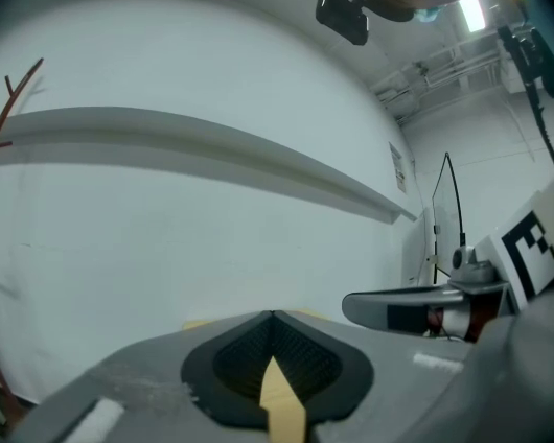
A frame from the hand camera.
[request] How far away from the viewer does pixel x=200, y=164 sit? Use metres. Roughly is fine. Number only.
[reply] 0.58
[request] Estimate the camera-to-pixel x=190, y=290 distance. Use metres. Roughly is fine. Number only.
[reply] 0.51
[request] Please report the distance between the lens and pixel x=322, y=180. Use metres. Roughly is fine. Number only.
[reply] 0.94
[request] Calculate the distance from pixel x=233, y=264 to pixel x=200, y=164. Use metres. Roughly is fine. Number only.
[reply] 0.44
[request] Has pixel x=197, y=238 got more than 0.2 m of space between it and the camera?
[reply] Yes.
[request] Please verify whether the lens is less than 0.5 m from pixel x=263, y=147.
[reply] No.
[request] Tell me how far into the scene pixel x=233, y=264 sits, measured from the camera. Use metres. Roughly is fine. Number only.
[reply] 0.61
